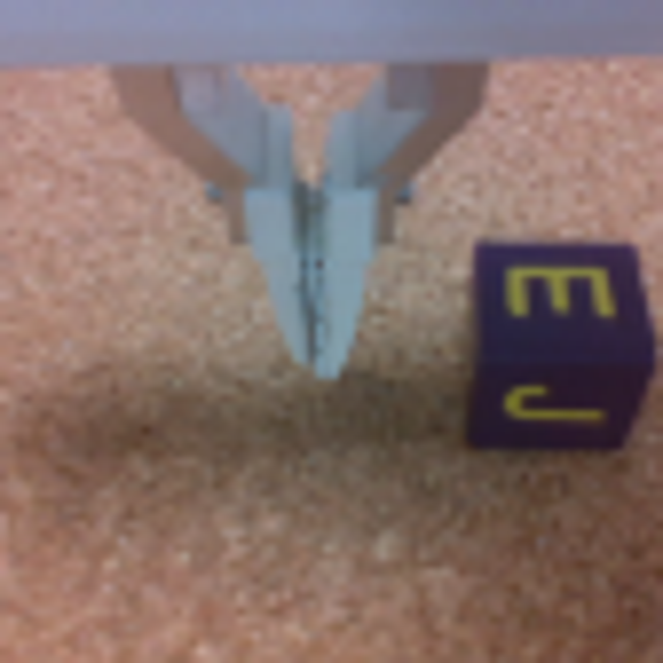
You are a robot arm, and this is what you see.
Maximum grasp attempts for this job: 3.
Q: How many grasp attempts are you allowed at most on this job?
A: I am allowed at most 3 grasp attempts.
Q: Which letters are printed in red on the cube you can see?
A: The letters on the cube are yellow, not red, and they read E and J.
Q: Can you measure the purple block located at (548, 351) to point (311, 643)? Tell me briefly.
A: I'd say 3.0 inches.
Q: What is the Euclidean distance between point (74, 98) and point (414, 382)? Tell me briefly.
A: Around 6.6 inches.
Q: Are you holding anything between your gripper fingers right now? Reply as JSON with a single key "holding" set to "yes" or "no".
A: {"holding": "no"}
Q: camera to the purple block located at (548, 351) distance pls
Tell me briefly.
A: Approximately 6.6 inches.
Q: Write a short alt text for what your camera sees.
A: A closed gripper hovers above a speckled tan surface beside a dark purple cube with yellow letters.
